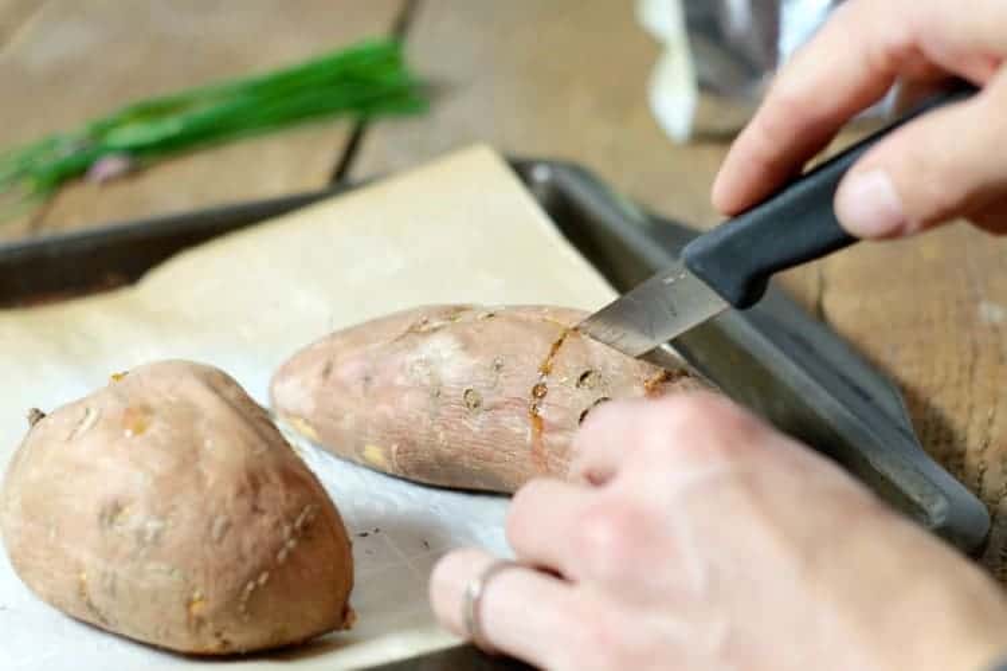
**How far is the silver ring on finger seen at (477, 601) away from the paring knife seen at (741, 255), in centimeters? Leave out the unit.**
11.8

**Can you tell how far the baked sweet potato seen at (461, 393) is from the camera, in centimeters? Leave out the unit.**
60.5

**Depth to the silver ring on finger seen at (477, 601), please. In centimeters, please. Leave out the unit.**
50.0

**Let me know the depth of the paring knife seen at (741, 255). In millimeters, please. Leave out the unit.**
528

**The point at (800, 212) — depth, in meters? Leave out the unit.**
0.514

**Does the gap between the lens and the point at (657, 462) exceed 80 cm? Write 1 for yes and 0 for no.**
0

